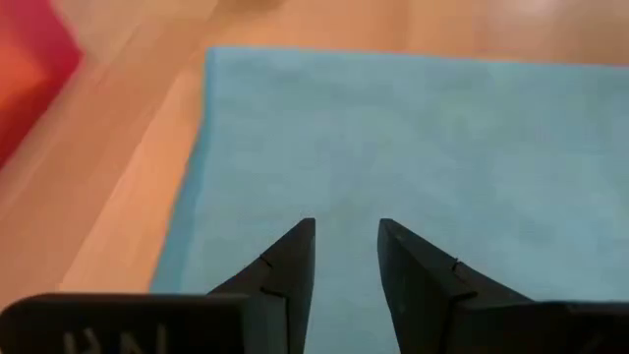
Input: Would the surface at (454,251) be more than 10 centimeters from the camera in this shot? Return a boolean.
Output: true
